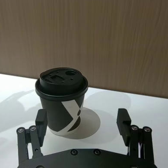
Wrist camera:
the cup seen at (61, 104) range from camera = 26.3 cm
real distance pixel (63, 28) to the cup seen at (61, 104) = 21.9 cm
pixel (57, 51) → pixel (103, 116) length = 20.2 cm
